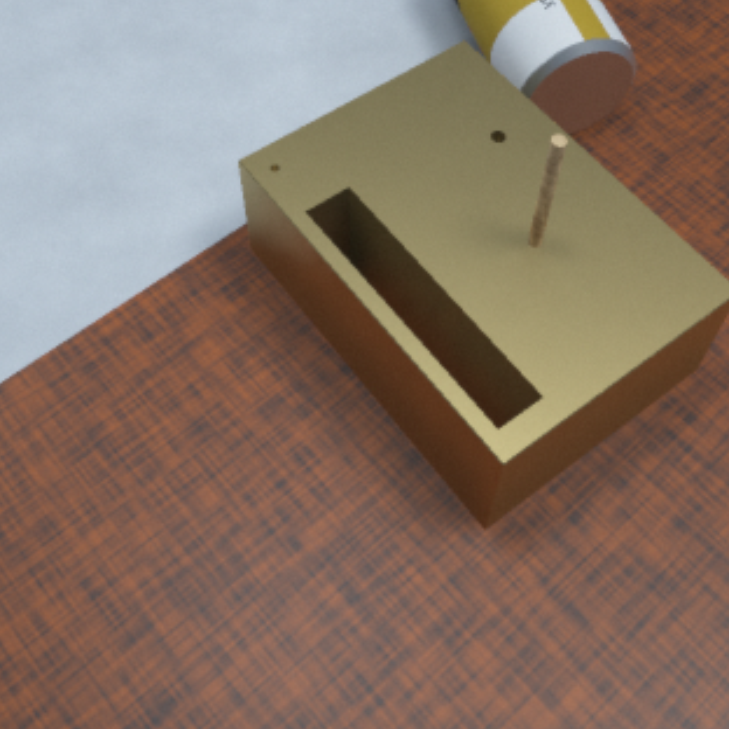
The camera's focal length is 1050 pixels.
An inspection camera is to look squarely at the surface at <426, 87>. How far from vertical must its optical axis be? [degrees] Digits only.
0

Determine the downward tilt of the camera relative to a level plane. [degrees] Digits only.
61

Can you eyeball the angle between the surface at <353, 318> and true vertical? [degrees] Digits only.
0

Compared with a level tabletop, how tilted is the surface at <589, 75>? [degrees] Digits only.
90

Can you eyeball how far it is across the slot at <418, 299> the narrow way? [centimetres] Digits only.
2.3

